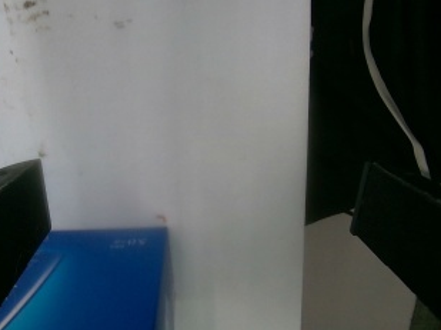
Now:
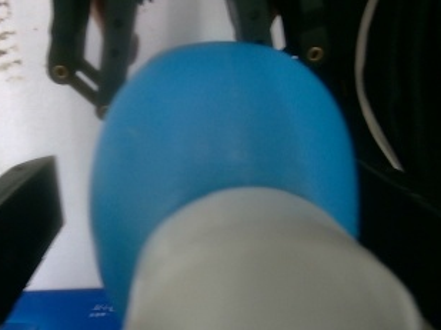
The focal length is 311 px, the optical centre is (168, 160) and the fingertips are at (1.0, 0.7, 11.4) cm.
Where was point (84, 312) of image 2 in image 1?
[106, 244]
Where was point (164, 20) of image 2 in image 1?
out of view
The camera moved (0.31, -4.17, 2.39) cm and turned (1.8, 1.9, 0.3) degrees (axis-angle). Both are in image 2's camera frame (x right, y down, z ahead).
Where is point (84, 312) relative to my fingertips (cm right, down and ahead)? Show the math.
Match in image 1: (106, 244)
Lens distortion: small
Without the rotation = (106, 244) rotated by (-1.8, -1.9, -0.3) degrees = (95, 256)
Disparity in y = 256 − 312 = -56 px
Pixels from centre = 256 − 160 = 96 px
Depth = (focal length × move down − pixels from centre × move ahead) / disparity = (311 × (-4.17) − 96 × 2.39) / (-56) = (-1296.87 − 229.44) / (-56) = -1526.31 / (-56) = 27.3 cm
Right of the camera = (x − centre x) × depth / focal length = (84 − 168) × 27.3 / 311 = -7.4 cm
Down from the camera = (y − centre y) × depth / focal length = (312 − 160) × 27.3 / 311 = 13.3 cm
From the fingertips = (right, down, depth) − fingertips = (-7.4, 13.3, 27.3) − (1.0, 0.7, 11.4) = (-8.4, 12.6, 15.9) cm
Is that point where the fingertips would close? no
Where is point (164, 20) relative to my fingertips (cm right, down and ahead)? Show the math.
Match in image 1: out of view, so can't triangulate
Estimated depth ≈ 23.5 cm
Right of the camera = (x − centre x) × depth / focal length = (164 − 168) × 23.5 / 311 = -0.3 cm
Down from the camera = (y − centre y) × depth / focal length = (20 − 160) × 23.5 / 311 = -10.6 cm
From the fingertips = (right, down, depth) − fingertips = (-0.3, -10.6, 23.5) − (1.0, 0.7, 11.4) = (-1.3, -11.3, 12.1) cm
Is that point where the fingertips would close? no
